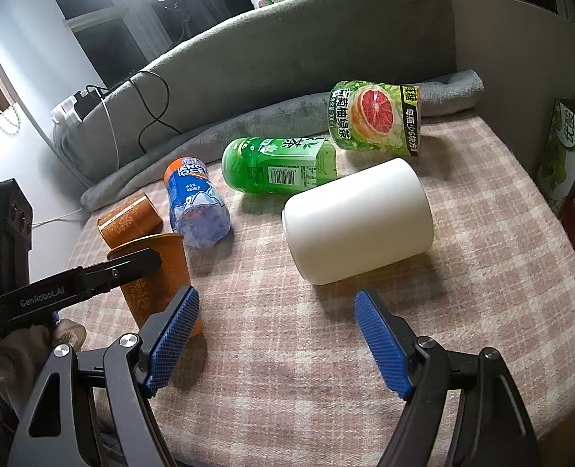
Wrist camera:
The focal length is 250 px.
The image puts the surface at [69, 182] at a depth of 47.5 cm.
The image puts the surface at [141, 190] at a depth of 43.4 cm.
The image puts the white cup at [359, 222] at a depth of 15.0 cm.
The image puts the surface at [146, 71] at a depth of 30.2 cm.
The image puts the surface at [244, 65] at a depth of 30.4 cm.
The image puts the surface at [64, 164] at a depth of 45.1 cm.
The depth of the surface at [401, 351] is 7.2 cm.
